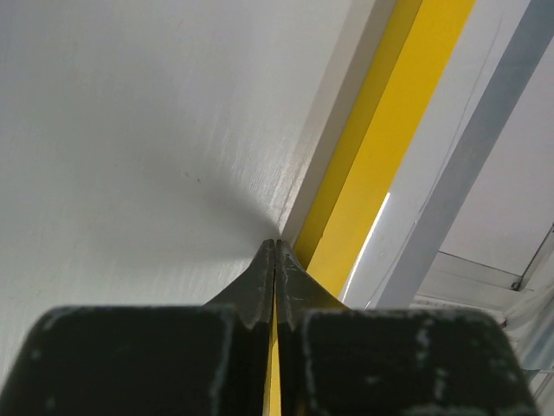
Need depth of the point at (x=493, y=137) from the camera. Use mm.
Roughly 158 millimetres

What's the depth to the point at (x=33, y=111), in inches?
Roughly 4.3 inches

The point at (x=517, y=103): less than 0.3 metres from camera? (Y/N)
Y

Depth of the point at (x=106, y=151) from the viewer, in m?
Roughly 0.120 metres

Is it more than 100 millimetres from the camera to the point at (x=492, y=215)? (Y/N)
Y

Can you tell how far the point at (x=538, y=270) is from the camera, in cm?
Roughly 19.6 centimetres

